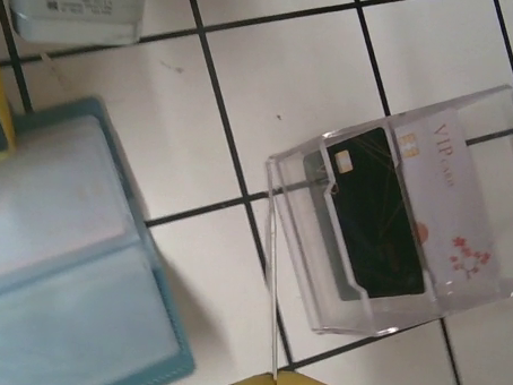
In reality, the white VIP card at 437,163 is 3 centimeters wide.
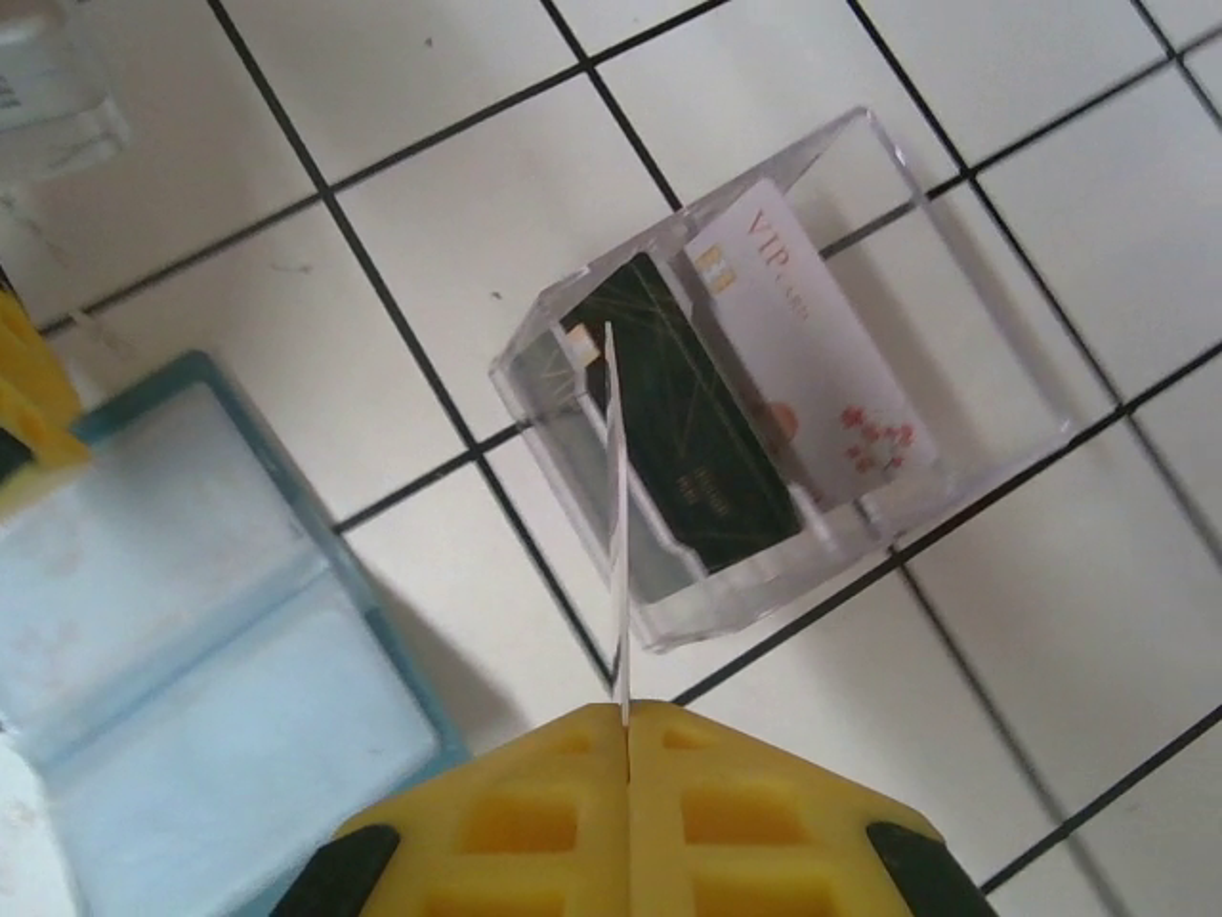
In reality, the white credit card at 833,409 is 3 centimeters wide.
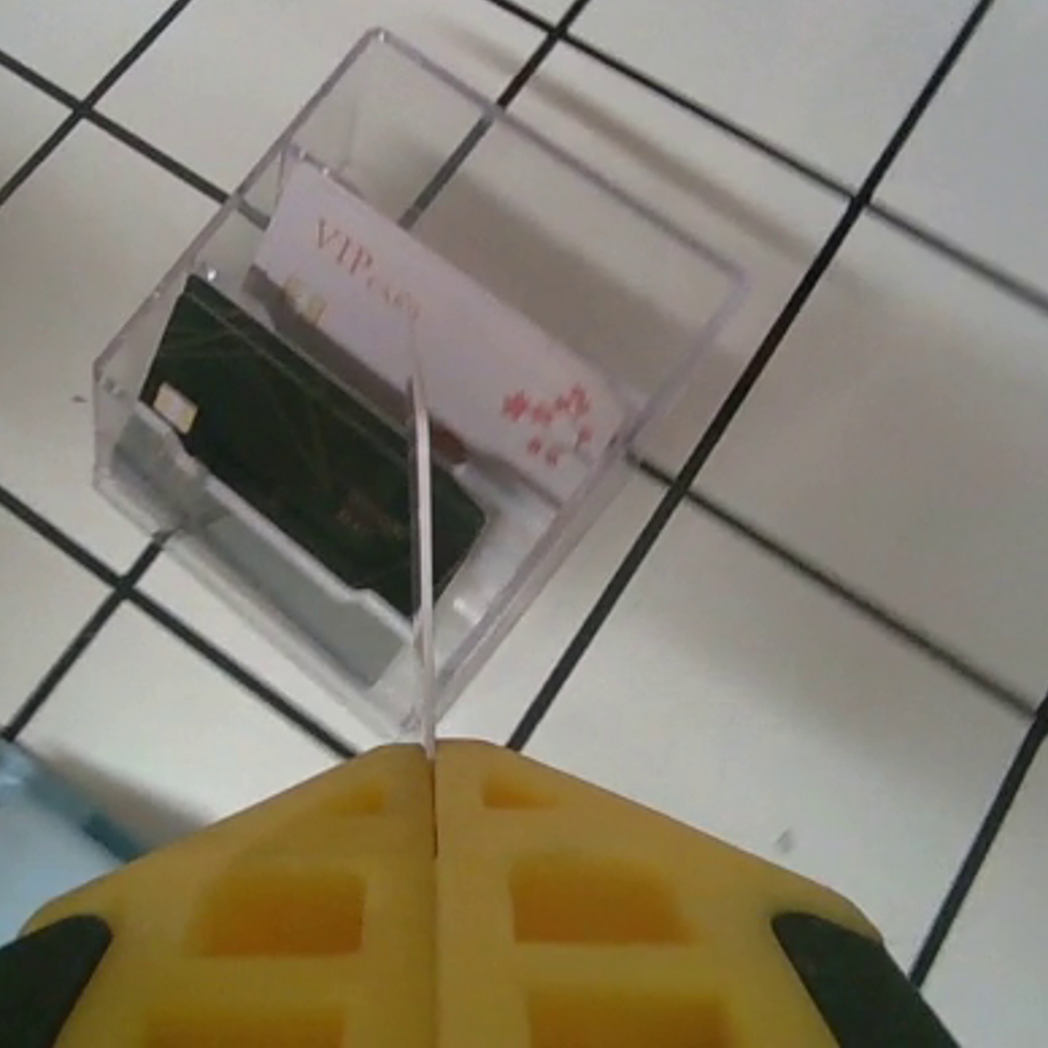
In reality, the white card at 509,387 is 3 centimeters wide.
